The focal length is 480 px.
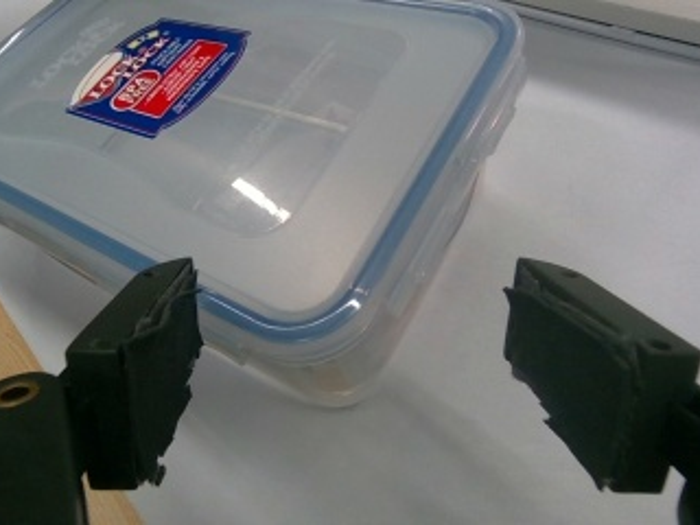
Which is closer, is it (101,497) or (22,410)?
(22,410)

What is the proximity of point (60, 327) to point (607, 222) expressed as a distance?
220 millimetres

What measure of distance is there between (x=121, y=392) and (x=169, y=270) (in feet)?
0.098

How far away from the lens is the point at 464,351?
0.164m

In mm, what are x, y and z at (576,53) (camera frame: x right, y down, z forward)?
(104, -96, 227)

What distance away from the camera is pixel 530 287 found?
0.091 m

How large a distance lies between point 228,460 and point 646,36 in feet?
0.800

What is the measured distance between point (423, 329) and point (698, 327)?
0.085m

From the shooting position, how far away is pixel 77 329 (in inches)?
7.45

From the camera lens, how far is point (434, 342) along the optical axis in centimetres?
16.7

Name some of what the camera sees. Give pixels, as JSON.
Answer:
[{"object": "clear lidded box", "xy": [287, 165]}]

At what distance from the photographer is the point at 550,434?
0.148 m

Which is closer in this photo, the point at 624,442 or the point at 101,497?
the point at 624,442

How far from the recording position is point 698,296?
0.538 ft

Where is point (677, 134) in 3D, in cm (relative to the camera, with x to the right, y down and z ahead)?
(12.8, -5.0, 19.7)

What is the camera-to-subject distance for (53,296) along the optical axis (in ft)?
0.654

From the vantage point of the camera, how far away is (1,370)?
185 mm

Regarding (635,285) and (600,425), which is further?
(635,285)
